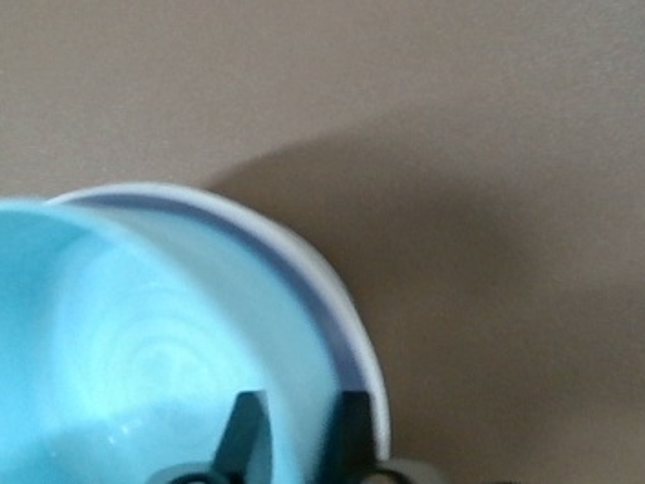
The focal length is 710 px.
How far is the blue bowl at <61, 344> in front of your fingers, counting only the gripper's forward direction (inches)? About 1.6in, forward only.
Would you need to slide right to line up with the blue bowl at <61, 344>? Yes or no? No
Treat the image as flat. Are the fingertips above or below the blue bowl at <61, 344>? The fingertips appear below the blue bowl at <61, 344> in the image.
